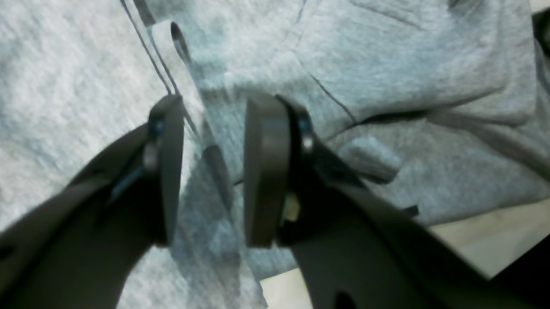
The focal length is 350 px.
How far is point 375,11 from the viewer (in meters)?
0.202

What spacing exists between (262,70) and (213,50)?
0.088 feet

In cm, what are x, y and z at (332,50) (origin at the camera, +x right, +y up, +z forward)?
(3.0, 5.6, 19.2)

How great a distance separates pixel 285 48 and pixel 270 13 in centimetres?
2.2

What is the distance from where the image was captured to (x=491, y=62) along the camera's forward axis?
213 millimetres

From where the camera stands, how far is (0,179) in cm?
12.7

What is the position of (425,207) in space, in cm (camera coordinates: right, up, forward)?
(8.2, -2.9, 20.8)

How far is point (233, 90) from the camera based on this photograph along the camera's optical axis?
0.170 meters

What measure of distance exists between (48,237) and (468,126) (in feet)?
0.752

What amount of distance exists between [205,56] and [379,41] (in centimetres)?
9.8

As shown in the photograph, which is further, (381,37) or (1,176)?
(381,37)

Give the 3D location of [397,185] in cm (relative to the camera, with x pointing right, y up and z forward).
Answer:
(6.6, -1.7, 20.4)

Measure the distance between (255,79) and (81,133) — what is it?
0.085 metres

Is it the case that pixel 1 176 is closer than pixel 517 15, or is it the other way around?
pixel 1 176

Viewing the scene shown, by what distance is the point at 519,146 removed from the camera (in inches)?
9.24

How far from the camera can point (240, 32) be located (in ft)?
0.593

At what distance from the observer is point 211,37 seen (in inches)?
6.92

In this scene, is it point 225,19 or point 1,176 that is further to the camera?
point 225,19

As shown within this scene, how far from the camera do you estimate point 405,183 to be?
0.206 metres

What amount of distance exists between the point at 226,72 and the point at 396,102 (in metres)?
0.093

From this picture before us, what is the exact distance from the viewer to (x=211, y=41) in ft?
0.574
